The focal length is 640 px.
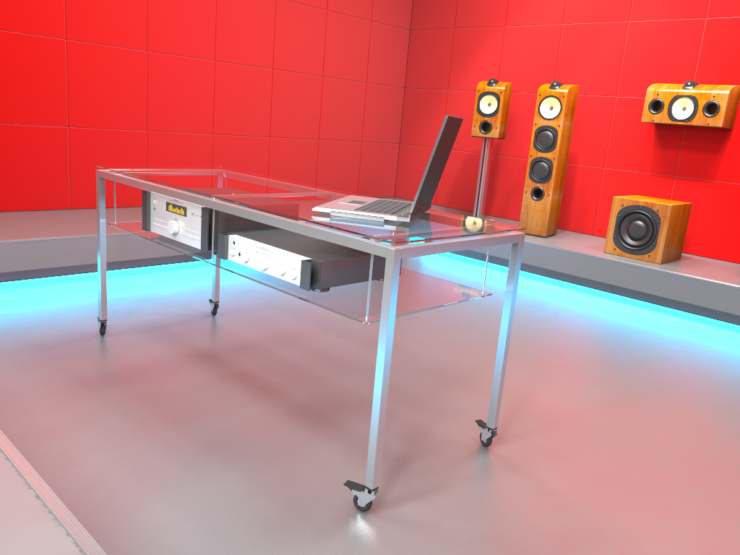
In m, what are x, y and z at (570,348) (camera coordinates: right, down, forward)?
(0.93, 0.33, 2.96)

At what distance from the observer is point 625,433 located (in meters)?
2.15

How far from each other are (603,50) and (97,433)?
4184 mm

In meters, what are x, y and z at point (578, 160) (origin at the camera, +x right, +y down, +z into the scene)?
(1.55, -0.87, 4.78)

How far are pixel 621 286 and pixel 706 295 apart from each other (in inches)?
18.7

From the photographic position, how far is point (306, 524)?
1.53 m

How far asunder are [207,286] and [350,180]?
246 centimetres

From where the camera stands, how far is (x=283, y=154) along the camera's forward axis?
5051 mm

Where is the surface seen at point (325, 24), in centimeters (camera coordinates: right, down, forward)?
(-35, -200, 505)

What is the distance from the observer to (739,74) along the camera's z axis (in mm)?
3984

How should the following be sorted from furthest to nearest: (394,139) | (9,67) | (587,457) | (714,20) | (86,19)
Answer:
(394,139)
(714,20)
(86,19)
(9,67)
(587,457)

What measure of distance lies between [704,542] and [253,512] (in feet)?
3.67

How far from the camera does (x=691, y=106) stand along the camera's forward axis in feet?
13.1

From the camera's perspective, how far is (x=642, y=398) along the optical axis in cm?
246

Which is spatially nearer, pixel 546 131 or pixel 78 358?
pixel 78 358

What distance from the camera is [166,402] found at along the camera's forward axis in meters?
2.09

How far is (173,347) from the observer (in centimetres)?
256

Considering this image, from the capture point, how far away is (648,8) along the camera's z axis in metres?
4.31

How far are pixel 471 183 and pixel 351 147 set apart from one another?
3.54ft

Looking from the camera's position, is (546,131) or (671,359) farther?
(546,131)

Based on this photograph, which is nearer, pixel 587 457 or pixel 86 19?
pixel 587 457

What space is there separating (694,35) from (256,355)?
139 inches

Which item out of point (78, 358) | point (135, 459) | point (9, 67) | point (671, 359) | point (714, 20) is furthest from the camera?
point (714, 20)
